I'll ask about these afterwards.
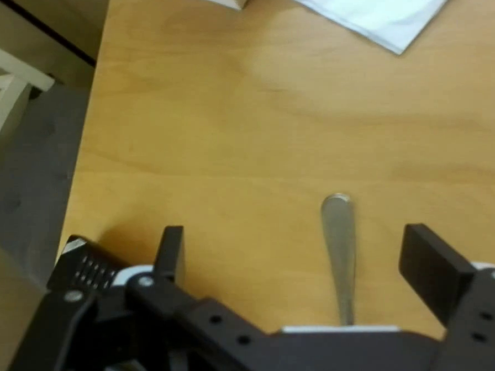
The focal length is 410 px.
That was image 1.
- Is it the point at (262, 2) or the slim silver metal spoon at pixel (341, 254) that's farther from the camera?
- The point at (262, 2)
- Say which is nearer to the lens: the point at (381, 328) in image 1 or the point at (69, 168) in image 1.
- The point at (381, 328) in image 1
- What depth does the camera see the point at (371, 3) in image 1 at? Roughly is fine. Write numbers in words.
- Thirty-three centimetres
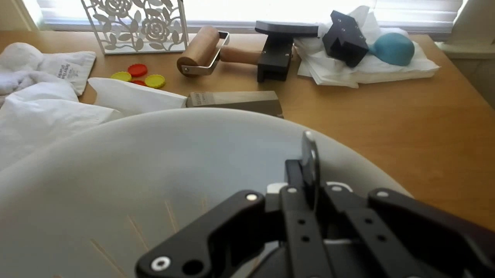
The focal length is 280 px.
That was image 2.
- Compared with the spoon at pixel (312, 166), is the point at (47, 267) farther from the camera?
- Yes
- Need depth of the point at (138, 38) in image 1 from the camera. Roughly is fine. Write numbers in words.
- Forty-one centimetres
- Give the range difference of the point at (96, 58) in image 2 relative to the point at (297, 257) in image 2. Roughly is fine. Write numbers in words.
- Forty-five centimetres
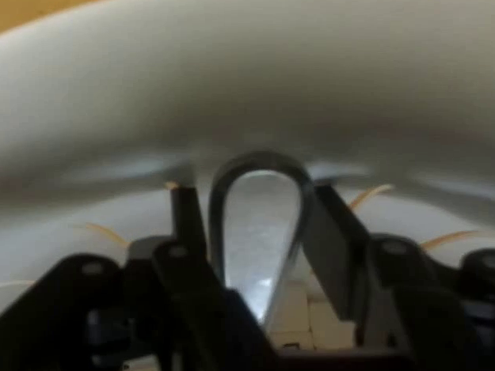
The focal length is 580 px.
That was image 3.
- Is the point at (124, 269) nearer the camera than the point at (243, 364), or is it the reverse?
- The point at (243, 364)
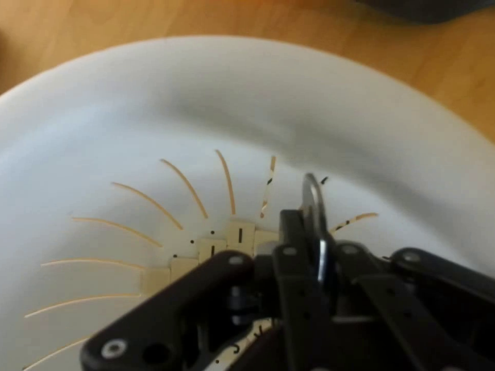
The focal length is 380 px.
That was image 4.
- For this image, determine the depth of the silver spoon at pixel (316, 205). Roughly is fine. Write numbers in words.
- Fifteen centimetres
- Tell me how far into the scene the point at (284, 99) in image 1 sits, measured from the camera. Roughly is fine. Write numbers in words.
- Thirty-four centimetres
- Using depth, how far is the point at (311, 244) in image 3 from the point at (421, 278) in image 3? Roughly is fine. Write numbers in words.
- Five centimetres
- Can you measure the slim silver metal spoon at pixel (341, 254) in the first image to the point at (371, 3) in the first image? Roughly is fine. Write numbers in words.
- Twenty centimetres
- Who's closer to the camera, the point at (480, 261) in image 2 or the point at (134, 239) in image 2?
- The point at (480, 261) in image 2
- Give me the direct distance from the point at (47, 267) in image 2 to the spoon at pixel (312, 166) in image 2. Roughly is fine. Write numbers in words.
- Sixteen centimetres
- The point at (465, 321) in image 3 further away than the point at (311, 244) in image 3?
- No
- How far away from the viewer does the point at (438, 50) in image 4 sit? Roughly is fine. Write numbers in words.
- Twenty-seven centimetres
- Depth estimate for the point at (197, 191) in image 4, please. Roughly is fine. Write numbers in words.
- Nineteen centimetres
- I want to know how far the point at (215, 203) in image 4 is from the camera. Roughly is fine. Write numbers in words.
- Nineteen centimetres
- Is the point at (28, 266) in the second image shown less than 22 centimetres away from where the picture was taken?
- Yes
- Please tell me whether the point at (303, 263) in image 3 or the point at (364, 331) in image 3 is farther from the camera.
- The point at (303, 263) in image 3
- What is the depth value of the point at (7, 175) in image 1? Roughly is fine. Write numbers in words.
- Seventy-eight centimetres
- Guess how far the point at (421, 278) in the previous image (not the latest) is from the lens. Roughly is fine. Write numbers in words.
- Twelve centimetres
